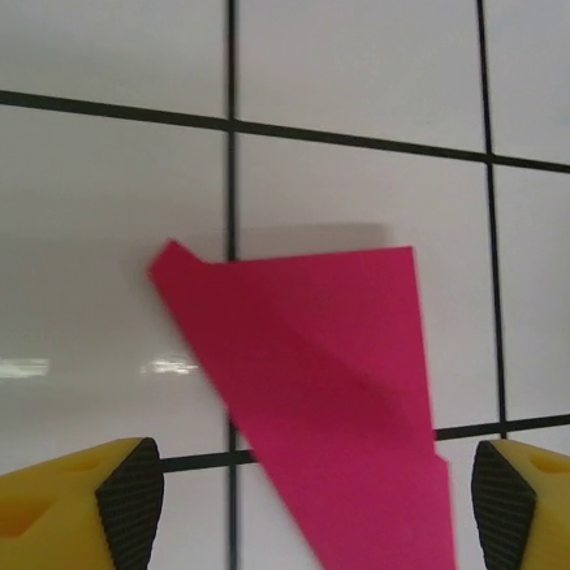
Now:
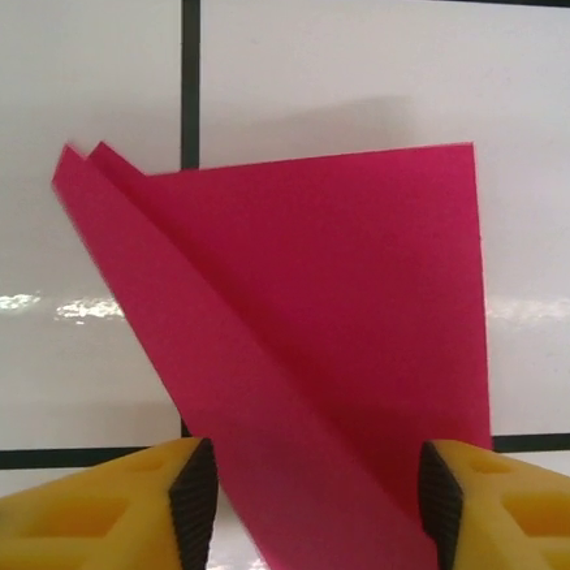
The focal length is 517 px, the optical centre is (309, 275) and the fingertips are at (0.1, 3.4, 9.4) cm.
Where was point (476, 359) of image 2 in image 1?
[421, 385]
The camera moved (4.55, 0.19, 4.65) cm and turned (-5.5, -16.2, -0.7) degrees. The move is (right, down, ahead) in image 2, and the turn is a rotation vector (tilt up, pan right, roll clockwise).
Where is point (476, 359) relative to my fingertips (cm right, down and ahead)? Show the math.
In image 1: (421, 385)
Lens distortion: small
Corrected for the turn = (421, 385) rotated by (5.5, 16.2, 0.7) degrees = (584, 345)
Disparity in x = 584 - 476 = 108 px
Pixels from centre = 584 - 309 = 275 px
Depth = (focal length * move right - pixels from centre * move ahead) / disparity = (517 * 4.55 - 275 * 4.65) / 108 = (2352.35 - 1278.75) / 108 = 1073.6 / 108 = 9.9 cm
Right of the camera = (x - centre x) * depth / focal length = (476 - 309) * 9.9 / 517 = 3.2 cm
Down from the camera = (y - centre y) * depth / focal length = (359 - 275) * 9.9 / 517 = 1.6 cm
Offset = (right, down, depth) - fingertips = (3.2, 1.6, 9.9) - (0.1, 3.4, 9.4) = (3.1, -1.8, 0.5) cm
If I closed now, would that point be between the fingertips? maybe
